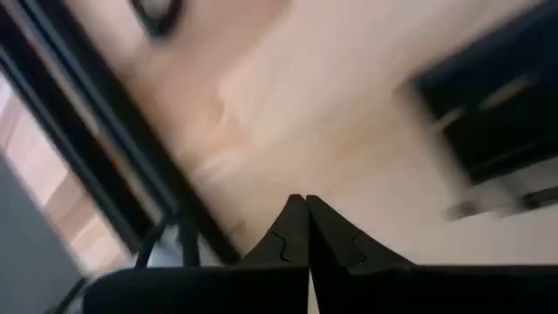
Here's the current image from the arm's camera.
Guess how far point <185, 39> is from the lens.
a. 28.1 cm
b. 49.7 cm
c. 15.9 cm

c. 15.9 cm

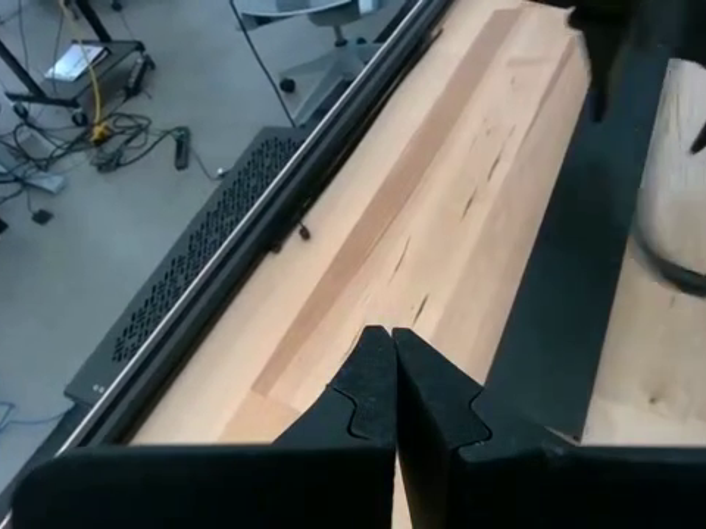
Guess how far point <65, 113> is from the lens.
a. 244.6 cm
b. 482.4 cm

a. 244.6 cm

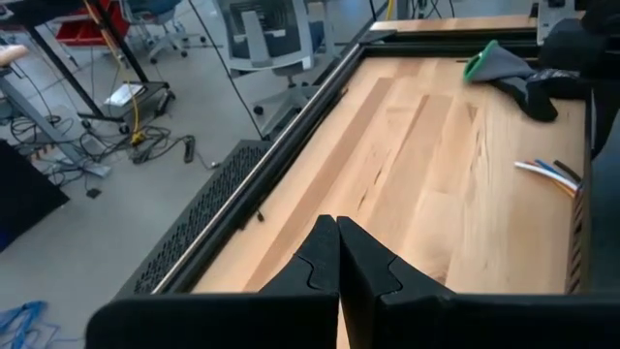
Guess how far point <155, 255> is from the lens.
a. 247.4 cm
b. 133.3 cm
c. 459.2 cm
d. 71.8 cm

d. 71.8 cm

